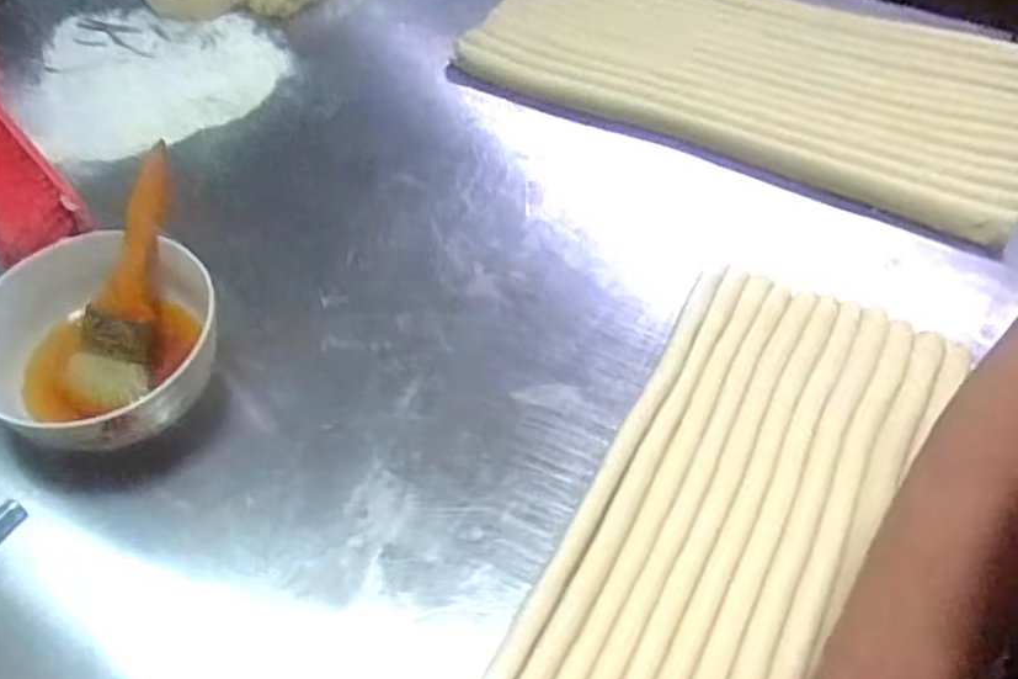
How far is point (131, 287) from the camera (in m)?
0.521
